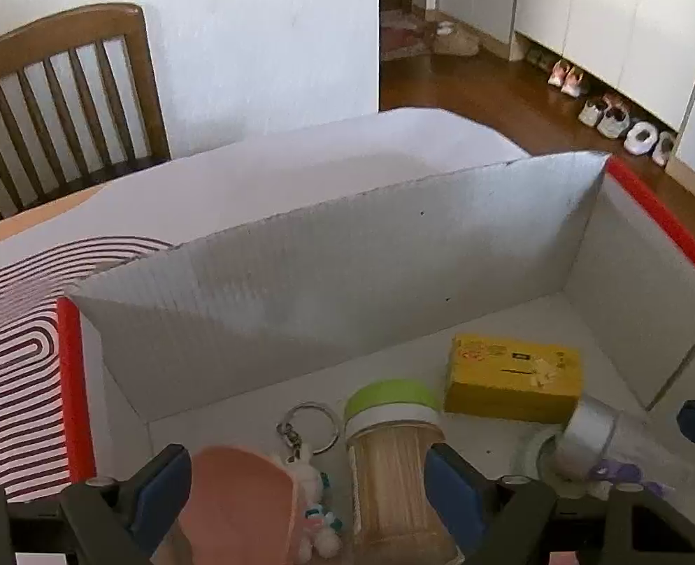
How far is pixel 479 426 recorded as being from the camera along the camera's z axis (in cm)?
26.5

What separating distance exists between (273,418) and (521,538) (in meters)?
0.21

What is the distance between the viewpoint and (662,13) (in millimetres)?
1487

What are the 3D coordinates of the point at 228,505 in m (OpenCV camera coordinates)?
(-0.051, 0.097, 0.210)

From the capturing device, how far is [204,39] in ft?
3.21

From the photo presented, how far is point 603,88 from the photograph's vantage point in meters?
2.01

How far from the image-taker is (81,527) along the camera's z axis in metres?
0.07

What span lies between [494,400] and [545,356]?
3.6cm

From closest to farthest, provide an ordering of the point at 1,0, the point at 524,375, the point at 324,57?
the point at 524,375 < the point at 1,0 < the point at 324,57

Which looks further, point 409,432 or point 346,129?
point 346,129

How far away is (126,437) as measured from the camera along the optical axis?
0.690ft

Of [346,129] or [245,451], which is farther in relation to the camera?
[346,129]

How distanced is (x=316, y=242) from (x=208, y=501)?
125 millimetres

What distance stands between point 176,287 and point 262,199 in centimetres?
19.3

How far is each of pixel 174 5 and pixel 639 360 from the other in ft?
3.30

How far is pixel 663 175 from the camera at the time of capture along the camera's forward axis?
5.804 feet

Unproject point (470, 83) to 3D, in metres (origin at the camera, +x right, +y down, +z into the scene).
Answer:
(0.571, -0.920, 2.251)

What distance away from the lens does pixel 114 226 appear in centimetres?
37.8

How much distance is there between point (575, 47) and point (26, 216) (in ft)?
7.39

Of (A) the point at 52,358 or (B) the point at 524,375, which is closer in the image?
(B) the point at 524,375

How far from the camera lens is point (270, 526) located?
7.97 inches

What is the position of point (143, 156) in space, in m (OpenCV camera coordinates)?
(-0.439, -0.283, 1.062)

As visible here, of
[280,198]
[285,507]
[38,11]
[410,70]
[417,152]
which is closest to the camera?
[285,507]
